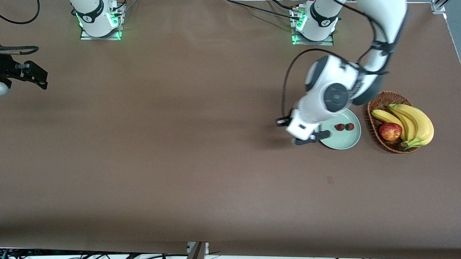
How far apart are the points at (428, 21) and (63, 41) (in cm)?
179.2
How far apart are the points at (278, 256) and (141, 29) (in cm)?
116.1
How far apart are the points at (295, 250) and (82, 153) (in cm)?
91.1
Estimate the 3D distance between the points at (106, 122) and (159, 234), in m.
0.516
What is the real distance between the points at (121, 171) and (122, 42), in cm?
62.0
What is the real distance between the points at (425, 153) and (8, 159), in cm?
171.3
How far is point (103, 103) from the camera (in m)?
1.148
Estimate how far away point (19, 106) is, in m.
1.141
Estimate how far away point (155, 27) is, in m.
1.279
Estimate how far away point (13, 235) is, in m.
0.974
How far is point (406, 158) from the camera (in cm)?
106.8
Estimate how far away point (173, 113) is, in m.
1.135
